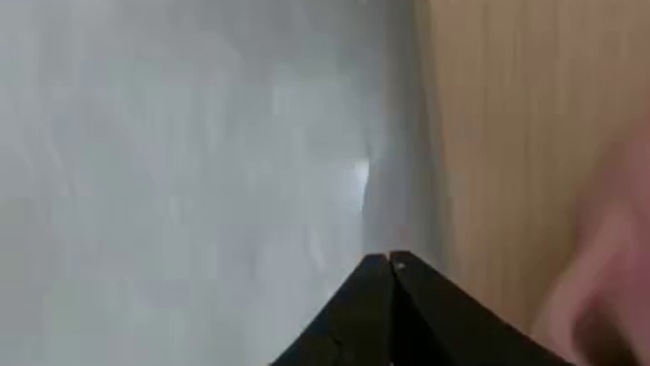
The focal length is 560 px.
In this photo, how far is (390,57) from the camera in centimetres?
17.6

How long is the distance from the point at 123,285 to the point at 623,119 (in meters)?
0.171

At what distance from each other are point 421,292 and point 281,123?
10.8 cm

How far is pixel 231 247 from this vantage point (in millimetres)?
202

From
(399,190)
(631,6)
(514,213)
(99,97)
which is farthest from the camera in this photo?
(399,190)

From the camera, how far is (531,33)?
0.414 feet

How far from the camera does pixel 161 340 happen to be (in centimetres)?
21.8

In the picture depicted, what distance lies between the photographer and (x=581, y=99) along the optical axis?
13.3 cm

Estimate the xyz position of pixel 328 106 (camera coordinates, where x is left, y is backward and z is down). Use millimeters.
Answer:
(-1, -181, -25)

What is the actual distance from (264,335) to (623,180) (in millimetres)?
142

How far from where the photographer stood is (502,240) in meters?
0.149

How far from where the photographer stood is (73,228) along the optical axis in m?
0.192

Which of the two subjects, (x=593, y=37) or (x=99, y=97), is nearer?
(x=593, y=37)

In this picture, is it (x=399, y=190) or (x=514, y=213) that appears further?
(x=399, y=190)

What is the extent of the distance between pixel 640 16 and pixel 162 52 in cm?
12.8

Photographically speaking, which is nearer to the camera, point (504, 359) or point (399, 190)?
point (504, 359)

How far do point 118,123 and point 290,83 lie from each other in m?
0.056

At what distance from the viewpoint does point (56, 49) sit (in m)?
0.164

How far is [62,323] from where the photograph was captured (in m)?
0.209

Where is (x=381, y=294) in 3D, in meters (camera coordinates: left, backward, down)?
(-0.009, -0.084, 0.017)

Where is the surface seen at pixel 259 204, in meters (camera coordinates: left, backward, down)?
(0.023, -0.195, 0.007)

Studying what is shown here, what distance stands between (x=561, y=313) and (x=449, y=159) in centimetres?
5.3

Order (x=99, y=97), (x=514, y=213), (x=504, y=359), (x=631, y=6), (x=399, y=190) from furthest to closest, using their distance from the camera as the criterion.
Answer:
(x=399, y=190)
(x=99, y=97)
(x=514, y=213)
(x=631, y=6)
(x=504, y=359)
